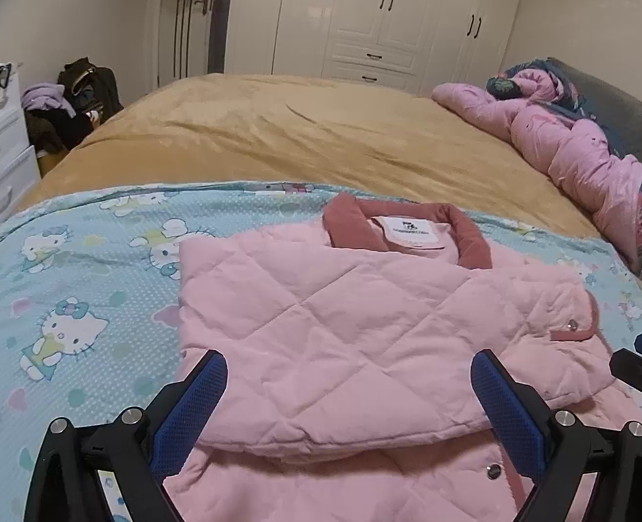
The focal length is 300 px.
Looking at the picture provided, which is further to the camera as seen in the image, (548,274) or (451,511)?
(548,274)

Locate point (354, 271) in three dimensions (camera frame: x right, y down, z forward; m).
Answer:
(0.029, 0.009, 0.260)

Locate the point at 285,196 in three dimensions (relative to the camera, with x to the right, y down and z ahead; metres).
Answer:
(-0.053, -0.095, 0.434)

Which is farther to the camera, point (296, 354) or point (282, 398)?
point (296, 354)

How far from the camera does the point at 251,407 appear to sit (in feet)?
0.55

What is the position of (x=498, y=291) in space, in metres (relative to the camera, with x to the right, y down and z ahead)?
(0.174, 0.029, 0.257)

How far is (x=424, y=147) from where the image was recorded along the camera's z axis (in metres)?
0.76

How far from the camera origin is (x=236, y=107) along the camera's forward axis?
83.0 centimetres

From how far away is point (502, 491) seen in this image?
158mm

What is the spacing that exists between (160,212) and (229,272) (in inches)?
9.08

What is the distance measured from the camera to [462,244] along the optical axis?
0.38 meters

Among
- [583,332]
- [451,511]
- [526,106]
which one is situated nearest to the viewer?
[451,511]

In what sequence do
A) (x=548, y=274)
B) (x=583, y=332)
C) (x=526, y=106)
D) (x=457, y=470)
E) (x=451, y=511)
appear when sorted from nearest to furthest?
(x=451, y=511), (x=457, y=470), (x=583, y=332), (x=548, y=274), (x=526, y=106)

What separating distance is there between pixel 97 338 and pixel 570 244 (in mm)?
847

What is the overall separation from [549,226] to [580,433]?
70.6cm

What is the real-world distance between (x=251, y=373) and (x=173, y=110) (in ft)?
2.93

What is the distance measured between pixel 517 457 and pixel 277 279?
0.21 metres

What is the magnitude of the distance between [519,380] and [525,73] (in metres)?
1.61

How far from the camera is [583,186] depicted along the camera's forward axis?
2.167 ft

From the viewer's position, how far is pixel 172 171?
0.49 meters

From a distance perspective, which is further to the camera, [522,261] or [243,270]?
[522,261]

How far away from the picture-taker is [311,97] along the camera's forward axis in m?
1.01

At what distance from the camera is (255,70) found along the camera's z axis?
2.04 meters
